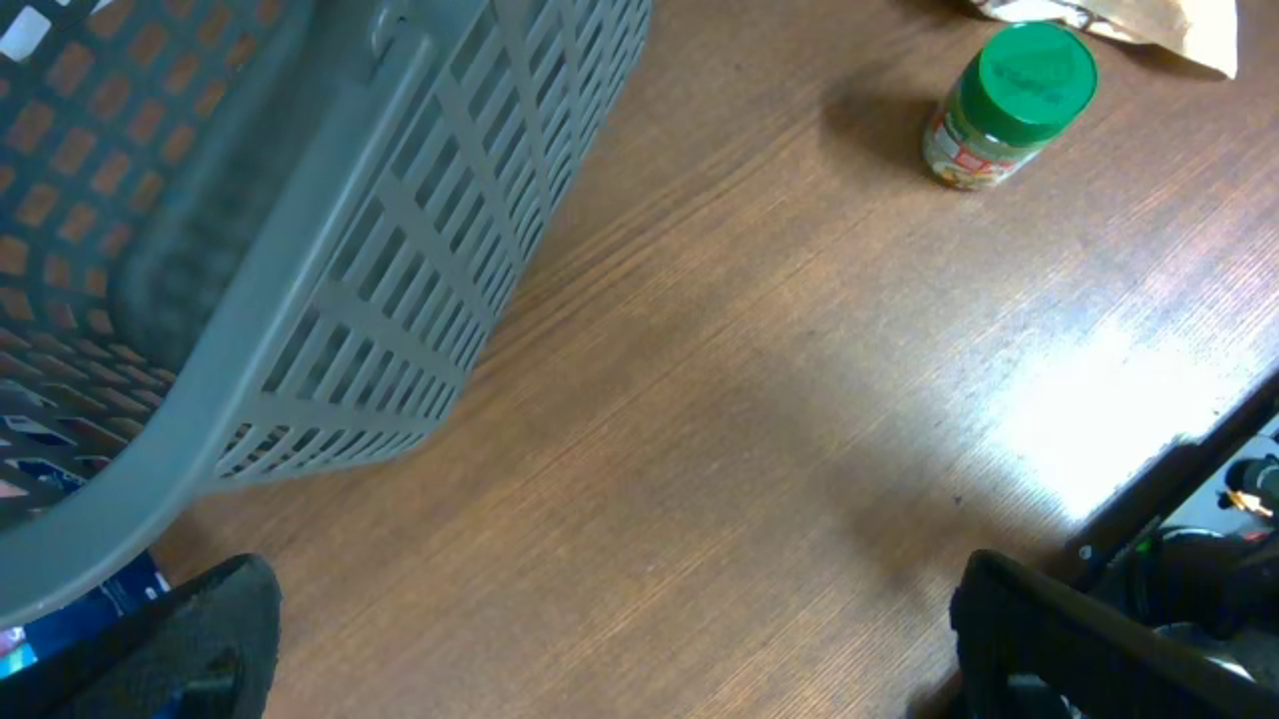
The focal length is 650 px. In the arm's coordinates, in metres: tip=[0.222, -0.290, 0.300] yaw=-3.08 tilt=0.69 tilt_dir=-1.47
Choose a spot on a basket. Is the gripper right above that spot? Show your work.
Basket: at (272, 220)
Where the gripper would land: (651, 531)
Error right in the picture ≈ -0.083 m
Error up in the picture ≈ 0.073 m
Picture right, in the arm's axes = (cos(yaw), sin(yaw)) = (cos(-3.08), sin(-3.08)) = (-0.998, -0.062)
Picture up, in the arm's axes = (-sin(yaw), cos(yaw)) = (0.062, -0.998)
Move = error right × picture right + error up × picture up = -0.083 × (-0.998, -0.062) + 0.073 × (0.062, -0.998) = (0.087, -0.068) m
New position = tip + move = (0.222, -0.290) + (0.087, -0.068) = (0.309, -0.358) m
Distance to move = √(0.087² + (-0.068)²) = 0.110 m
Lined up (within 0.02 m)? 0.110 ≥ 0.02, so no
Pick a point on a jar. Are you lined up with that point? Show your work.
Jar: at (1024, 90)
Where the gripper would land: (651, 531)
Error right in the picture ≈ 0.206 m
Error up in the picture ≈ 0.241 m
Picture right, in the arm's axes = (cos(yaw), sin(yaw)) = (cos(-3.08), sin(-3.08)) = (-0.998, -0.062)
Picture up, in the arm's axes = (-sin(yaw), cos(yaw)) = (0.062, -0.998)
Move = error right × picture right + error up × picture up = 0.206 × (-0.998, -0.062) + 0.241 × (0.062, -0.998) = (-0.191, -0.253) m
New position = tip + move = (0.222, -0.290) + (-0.191, -0.253) = (0.031, -0.543) m
Distance to move = √((-0.191)² + (-0.253)²) = 0.317 m
Lined up (within 0.02 m)? 0.317 ≥ 0.02, so no
